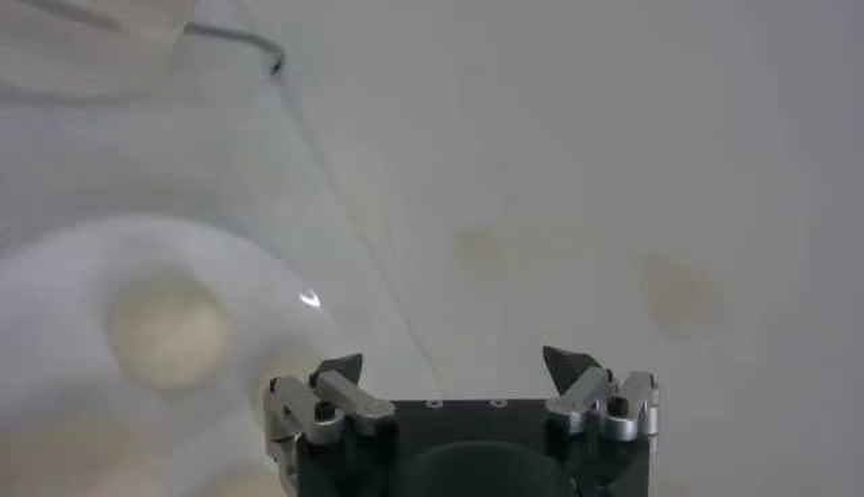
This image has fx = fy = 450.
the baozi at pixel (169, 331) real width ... 9.5 centimeters
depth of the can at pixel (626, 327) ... not in frame
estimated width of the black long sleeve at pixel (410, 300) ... not visible
